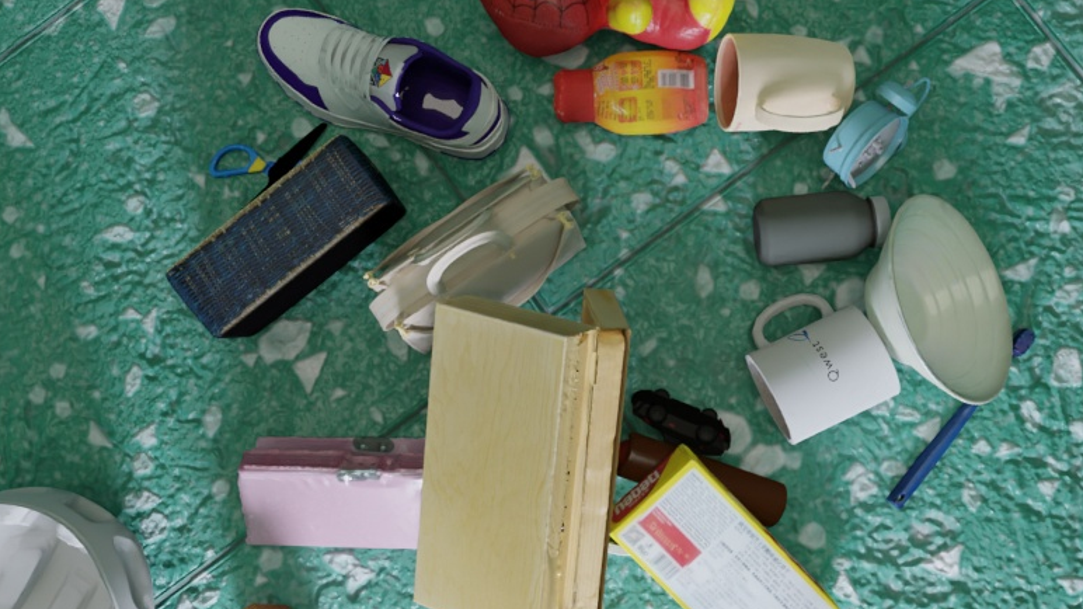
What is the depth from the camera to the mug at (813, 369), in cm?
108.6
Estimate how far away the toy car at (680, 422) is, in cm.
110.3
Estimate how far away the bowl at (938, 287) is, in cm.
106.5
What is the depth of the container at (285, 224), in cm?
109.5
